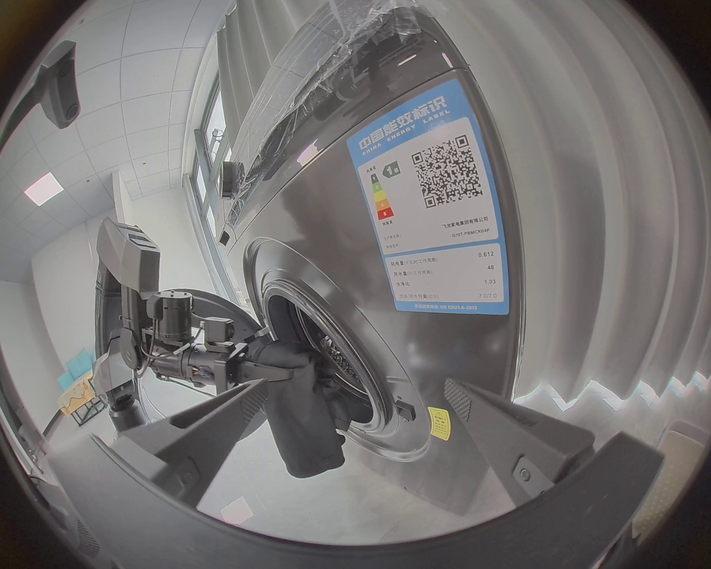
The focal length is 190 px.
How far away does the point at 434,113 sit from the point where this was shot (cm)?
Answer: 6.2 cm.
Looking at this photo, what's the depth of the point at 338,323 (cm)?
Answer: It's roughly 20.5 cm from the lens.
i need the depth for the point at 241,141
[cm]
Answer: Its depth is about 17.7 cm.
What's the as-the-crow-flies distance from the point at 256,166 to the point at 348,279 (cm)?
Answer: It comes to 14.2 cm.
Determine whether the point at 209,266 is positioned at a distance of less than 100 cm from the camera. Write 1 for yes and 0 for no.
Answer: 0
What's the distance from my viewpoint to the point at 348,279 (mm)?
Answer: Around 147 mm.
